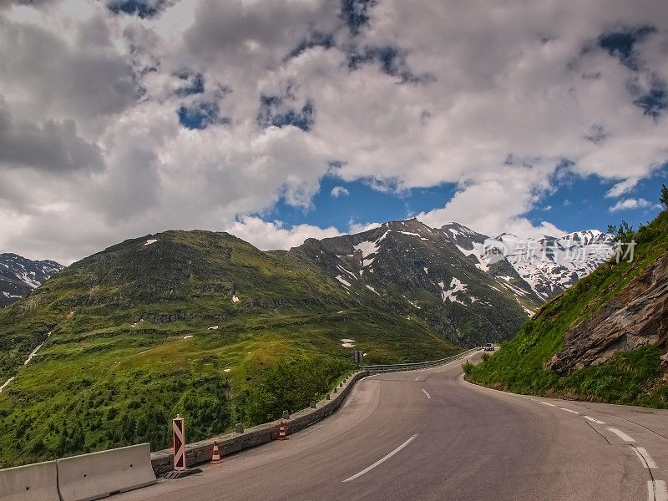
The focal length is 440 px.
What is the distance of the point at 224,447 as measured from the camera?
12.7 metres

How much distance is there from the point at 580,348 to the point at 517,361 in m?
10.8

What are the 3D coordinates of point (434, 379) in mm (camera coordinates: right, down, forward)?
(10202, 13080, 44281)

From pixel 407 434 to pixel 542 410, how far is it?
24.7ft

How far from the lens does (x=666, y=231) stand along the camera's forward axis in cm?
2752

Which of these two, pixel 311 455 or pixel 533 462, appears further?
pixel 311 455

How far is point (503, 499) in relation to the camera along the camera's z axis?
24.0 ft

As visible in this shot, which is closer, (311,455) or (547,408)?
(311,455)

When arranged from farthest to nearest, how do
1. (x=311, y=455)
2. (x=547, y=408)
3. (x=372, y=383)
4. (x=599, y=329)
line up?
(x=372, y=383), (x=599, y=329), (x=547, y=408), (x=311, y=455)

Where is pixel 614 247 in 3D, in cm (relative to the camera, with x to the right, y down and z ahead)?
(2030, -21, 3155)

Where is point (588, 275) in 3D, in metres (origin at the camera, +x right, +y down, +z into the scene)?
(18.90, 1.89, 32.47)

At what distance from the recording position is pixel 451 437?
1313 centimetres

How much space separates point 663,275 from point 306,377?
83.1 feet

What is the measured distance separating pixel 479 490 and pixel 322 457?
192 inches

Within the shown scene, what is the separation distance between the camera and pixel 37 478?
26.9 feet

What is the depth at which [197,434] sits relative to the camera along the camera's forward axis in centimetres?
7406

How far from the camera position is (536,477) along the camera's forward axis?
8.51 m

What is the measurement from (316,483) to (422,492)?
2.22 m

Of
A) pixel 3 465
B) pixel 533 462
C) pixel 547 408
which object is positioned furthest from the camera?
pixel 3 465

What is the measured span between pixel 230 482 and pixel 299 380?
1029 inches

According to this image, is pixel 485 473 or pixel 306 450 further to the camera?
pixel 306 450

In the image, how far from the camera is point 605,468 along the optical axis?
29.1ft

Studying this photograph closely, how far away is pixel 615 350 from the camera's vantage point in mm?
22094
